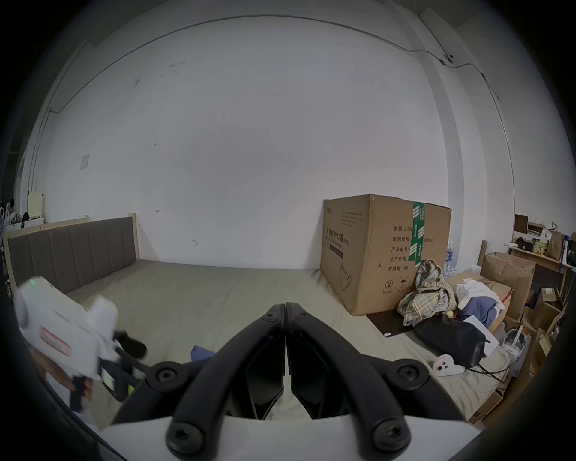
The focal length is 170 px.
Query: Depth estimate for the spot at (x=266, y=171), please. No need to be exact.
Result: approximately 111 centimetres
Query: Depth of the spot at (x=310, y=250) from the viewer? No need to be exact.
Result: approximately 121 centimetres
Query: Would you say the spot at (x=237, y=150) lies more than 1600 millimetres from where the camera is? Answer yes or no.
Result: no
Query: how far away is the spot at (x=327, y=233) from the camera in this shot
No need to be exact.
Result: approximately 109 centimetres
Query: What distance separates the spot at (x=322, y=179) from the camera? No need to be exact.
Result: approximately 114 centimetres
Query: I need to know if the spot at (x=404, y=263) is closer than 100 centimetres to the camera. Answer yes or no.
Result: yes
